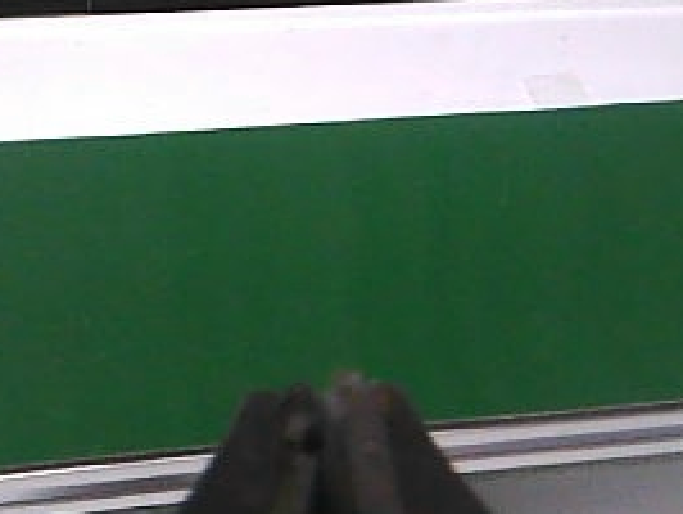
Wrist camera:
Q1. what is distance of the empty green conveyor belt at x=391, y=281 to the camera
Options: 6 centimetres | 42 centimetres | 11 centimetres | 21 centimetres
A1. 42 centimetres

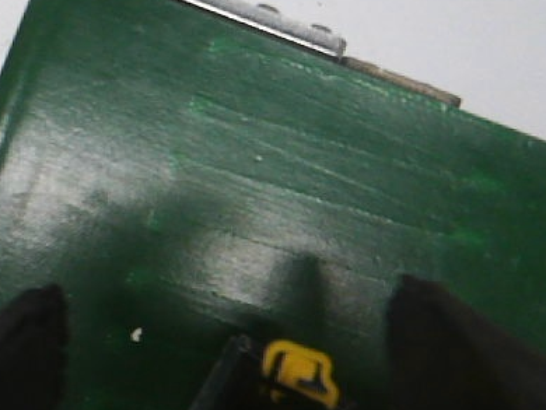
Q2. what is distance of the green belt at x=198, y=191 to the camera
Options: 26 centimetres | 10 centimetres | 17 centimetres
A2. 17 centimetres

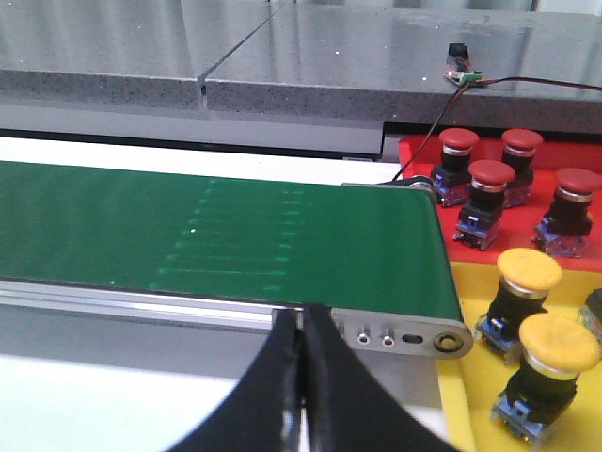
Q3. what is distance of the yellow tray at x=470, y=283 to the camera
Options: 21 centimetres | 38 centimetres
A3. 38 centimetres

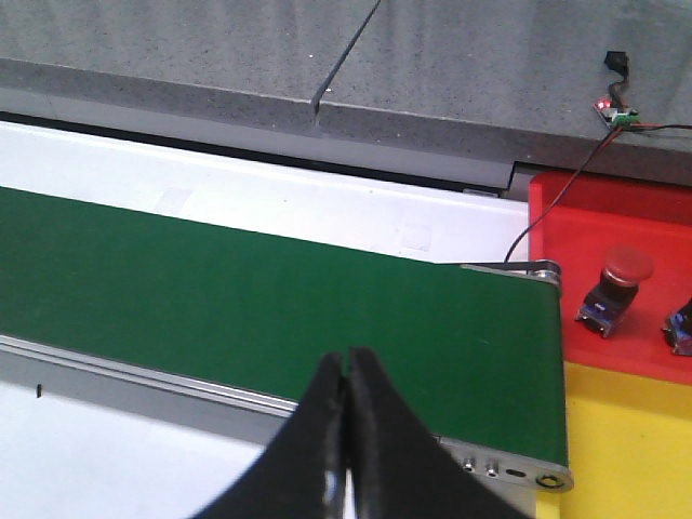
Q4. what is distance of pixel x=421, y=157 to the camera
Options: 220 centimetres | 115 centimetres | 60 centimetres | 32 centimetres
A4. 60 centimetres

